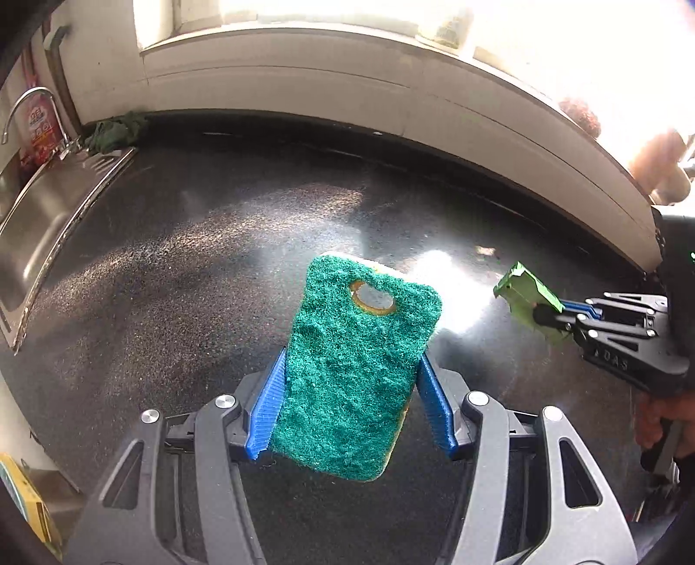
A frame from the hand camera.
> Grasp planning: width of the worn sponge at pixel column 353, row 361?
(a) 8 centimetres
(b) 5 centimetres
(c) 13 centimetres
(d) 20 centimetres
(b)
